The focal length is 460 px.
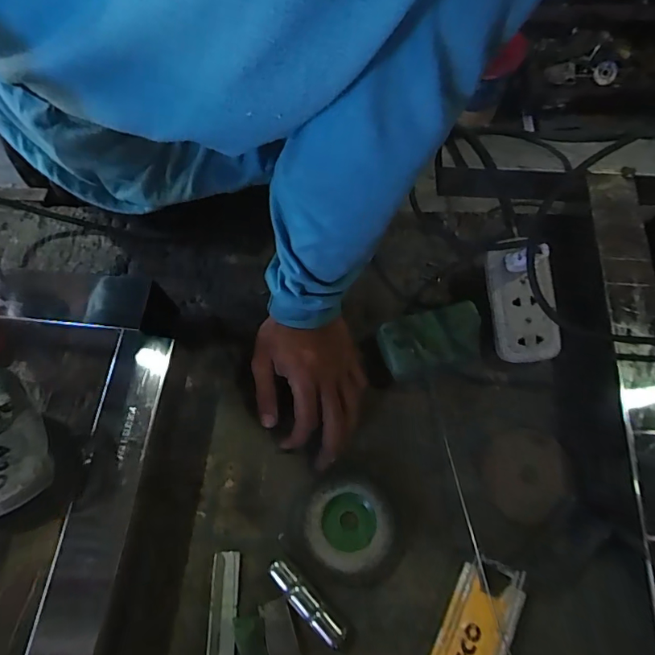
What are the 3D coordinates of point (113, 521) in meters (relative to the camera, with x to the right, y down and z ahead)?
(-0.168, 0.152, 0.361)

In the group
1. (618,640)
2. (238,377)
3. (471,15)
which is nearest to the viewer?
(471,15)

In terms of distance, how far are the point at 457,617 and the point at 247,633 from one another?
0.546ft

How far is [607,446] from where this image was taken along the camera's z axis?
401 mm

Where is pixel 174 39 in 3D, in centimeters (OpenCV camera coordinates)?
(-7.2, -13.5, 21.6)

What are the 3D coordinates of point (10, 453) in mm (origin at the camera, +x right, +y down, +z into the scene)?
(-206, 82, 299)

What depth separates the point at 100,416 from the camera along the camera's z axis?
385 millimetres

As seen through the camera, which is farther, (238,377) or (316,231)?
(238,377)

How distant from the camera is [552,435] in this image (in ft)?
1.401

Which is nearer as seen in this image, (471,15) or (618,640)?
(471,15)

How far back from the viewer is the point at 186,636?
15.36 inches

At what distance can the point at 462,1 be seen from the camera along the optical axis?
0.647 feet

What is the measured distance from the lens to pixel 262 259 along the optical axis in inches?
20.00

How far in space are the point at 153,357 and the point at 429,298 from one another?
292 mm

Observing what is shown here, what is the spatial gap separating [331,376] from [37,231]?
39.0cm

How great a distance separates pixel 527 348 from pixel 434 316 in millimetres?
93

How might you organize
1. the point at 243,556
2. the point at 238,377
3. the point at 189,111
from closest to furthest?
the point at 189,111 < the point at 243,556 < the point at 238,377

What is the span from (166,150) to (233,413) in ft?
0.805

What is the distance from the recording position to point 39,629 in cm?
33.2

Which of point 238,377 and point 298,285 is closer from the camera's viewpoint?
point 298,285

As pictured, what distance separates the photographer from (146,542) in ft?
1.343

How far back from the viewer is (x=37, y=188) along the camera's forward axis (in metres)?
0.561

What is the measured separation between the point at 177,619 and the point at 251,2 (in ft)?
1.463
